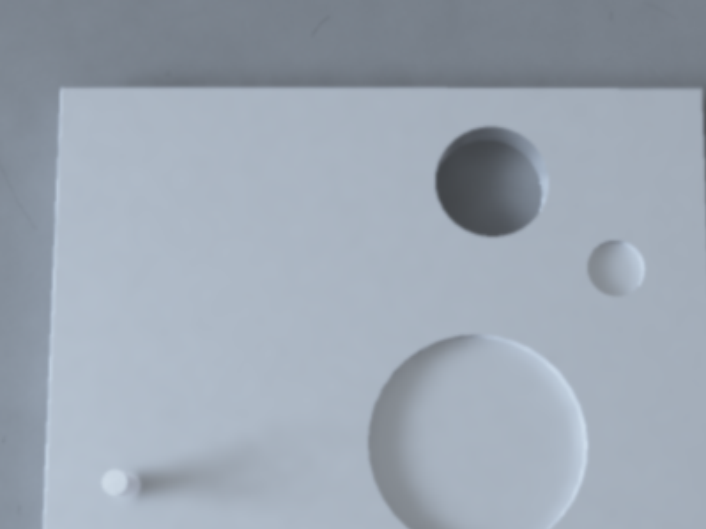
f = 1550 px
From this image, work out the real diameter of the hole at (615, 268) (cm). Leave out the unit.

1.2

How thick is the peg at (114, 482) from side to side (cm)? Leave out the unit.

0.5

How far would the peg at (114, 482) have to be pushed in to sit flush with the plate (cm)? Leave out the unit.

2.0

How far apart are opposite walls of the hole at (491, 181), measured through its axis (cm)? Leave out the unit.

2.5

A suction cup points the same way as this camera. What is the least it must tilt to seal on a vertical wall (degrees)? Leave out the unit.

80

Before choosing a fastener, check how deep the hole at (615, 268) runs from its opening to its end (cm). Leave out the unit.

0.3

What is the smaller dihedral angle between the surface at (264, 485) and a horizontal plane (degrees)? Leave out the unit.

0

